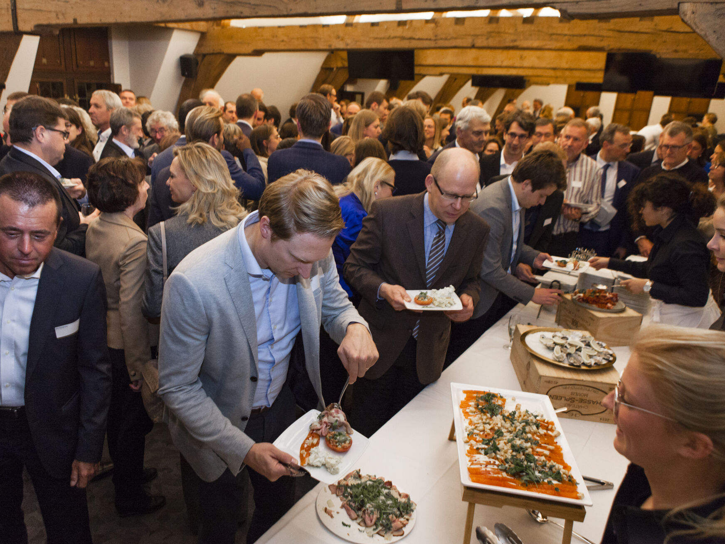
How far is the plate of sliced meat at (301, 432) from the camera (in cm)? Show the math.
Edges: (294, 421), (351, 468)
Physical span: about 20.6 cm
Span in the image = sqrt((351 - 294)^2 + (468 - 421)^2) = 74 px
Focal length: about 510 px
Depth = focal length * physical span / span in the image = 510 * 20.6 / 74 = 142.0 cm
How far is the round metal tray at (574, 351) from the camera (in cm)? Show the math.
Edges: (521, 342), (615, 354)
Physical span: about 36.8 cm
Span in the image = sqrt((615 - 521)^2 + (354 - 342)^2) = 95 px
Depth = focal length * physical span / span in the image = 510 * 36.8 / 95 = 197.6 cm
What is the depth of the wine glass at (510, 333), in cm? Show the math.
Edges: (514, 314), (507, 348)
Physical span: about 17.0 cm
Span in the image = sqrt((514 - 507)^2 + (348 - 314)^2) = 35 px
Depth = focal length * physical span / span in the image = 510 * 17.0 / 35 = 247.7 cm
